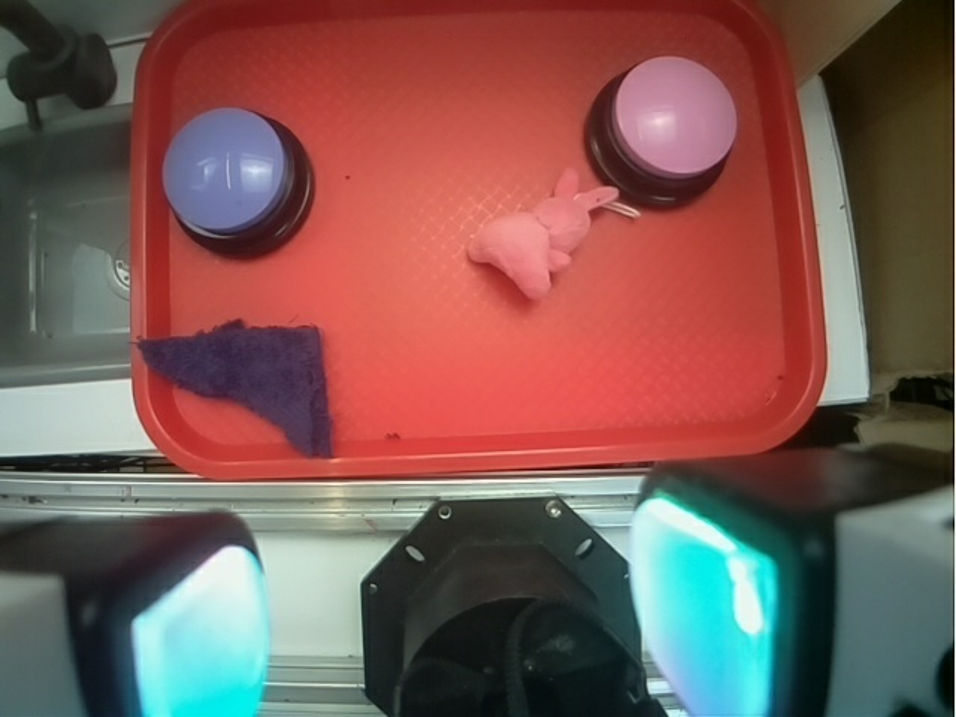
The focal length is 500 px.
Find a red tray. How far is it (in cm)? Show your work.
Pixel: (777, 226)
Edges: (132, 240), (816, 240)
Size in pixels = 816 - 132 = 684 px
Physical size ≈ 40.9 cm
Distance = focal length × physical size / size in pixels = 500 × 40.9 / 684 = 29.9 cm
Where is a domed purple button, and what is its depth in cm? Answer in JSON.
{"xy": [229, 171], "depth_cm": 25.9}
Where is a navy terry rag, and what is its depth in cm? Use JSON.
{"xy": [254, 374], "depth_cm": 27.7}
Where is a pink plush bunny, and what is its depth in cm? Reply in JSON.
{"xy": [531, 242], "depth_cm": 25.9}
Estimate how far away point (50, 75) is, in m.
0.265
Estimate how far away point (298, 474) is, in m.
0.278
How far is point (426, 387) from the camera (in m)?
0.289
